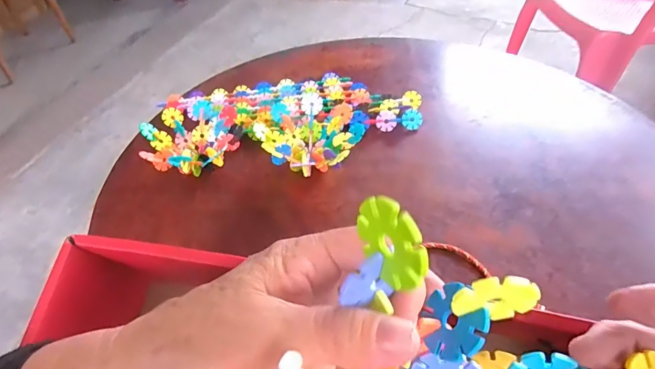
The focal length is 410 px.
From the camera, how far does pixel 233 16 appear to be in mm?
2040

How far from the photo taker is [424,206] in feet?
1.78

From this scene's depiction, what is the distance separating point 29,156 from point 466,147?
1.50 m

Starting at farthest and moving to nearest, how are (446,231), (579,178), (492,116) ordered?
(492,116) → (579,178) → (446,231)

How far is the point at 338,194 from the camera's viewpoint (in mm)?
560

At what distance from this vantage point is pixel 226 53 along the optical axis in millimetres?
1808

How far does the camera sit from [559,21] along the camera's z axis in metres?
1.19

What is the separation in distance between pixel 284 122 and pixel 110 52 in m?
1.65

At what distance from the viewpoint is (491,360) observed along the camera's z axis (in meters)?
0.20

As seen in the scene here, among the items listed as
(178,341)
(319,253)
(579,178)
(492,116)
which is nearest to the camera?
(178,341)

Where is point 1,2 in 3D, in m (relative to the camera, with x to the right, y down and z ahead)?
(-1.581, -0.882, 1.845)

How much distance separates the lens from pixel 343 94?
2.274ft

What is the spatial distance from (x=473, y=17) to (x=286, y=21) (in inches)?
33.86

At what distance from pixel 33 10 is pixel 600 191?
260.3cm

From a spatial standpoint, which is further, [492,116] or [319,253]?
[492,116]

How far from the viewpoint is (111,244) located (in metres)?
0.25

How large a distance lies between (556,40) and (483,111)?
118.6 centimetres

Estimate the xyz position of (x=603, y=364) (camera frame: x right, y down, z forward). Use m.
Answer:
(0.108, 0.071, 0.171)

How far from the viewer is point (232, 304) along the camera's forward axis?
0.492 ft

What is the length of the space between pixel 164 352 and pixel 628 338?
0.604 ft

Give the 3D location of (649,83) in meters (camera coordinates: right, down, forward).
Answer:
(1.073, -0.338, 1.486)

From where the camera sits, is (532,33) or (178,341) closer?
(178,341)

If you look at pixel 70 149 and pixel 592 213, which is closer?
pixel 592 213
